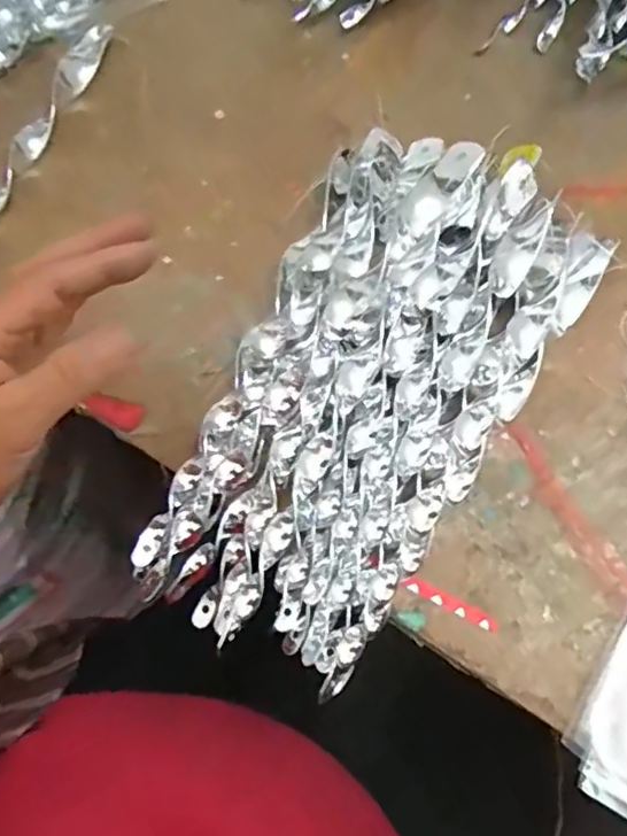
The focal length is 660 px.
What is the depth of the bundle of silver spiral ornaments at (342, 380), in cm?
35.1
